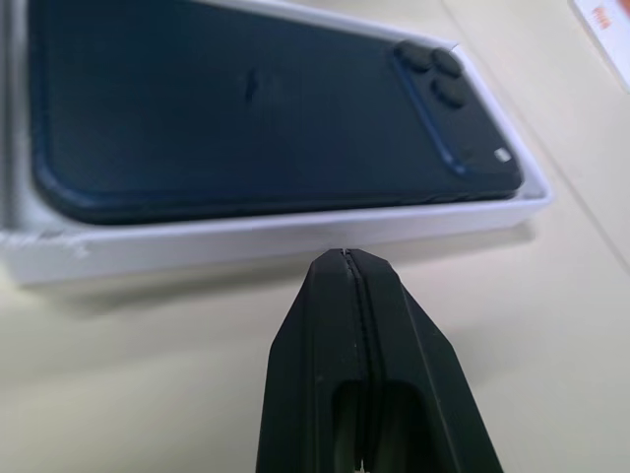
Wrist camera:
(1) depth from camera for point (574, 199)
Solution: 20.0 cm
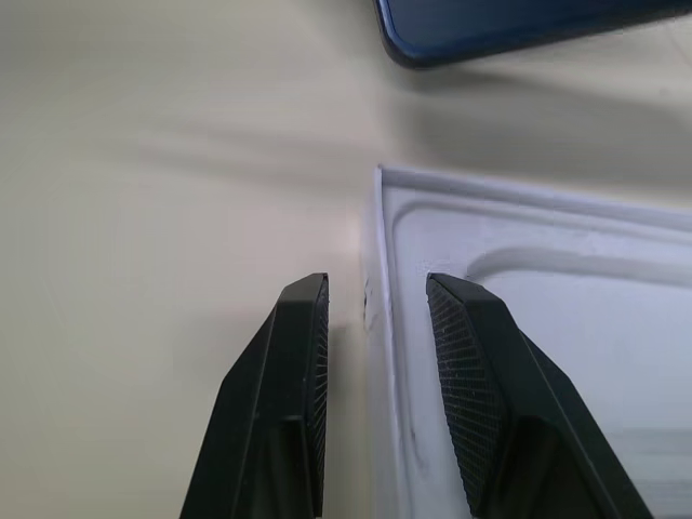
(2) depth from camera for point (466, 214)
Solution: 12.1 cm
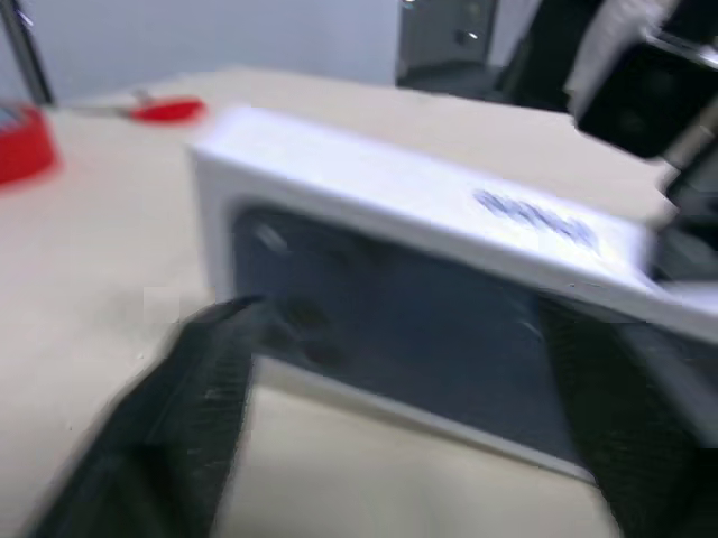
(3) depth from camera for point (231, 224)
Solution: 12.0 cm
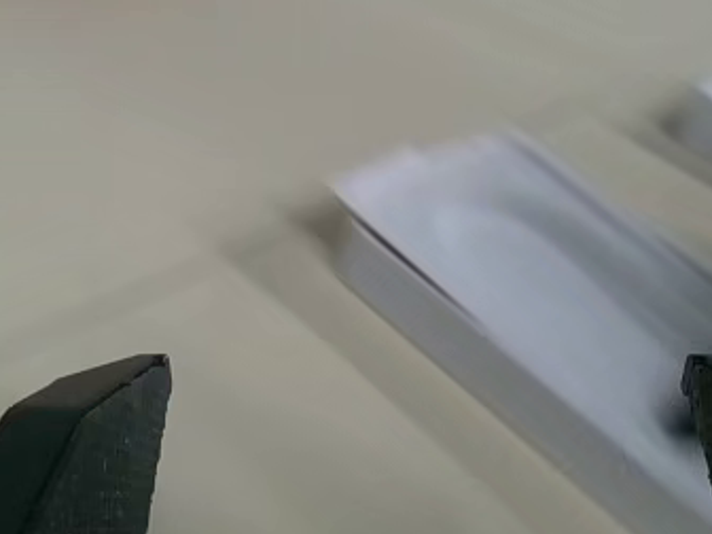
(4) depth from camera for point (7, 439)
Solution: 7.1 cm
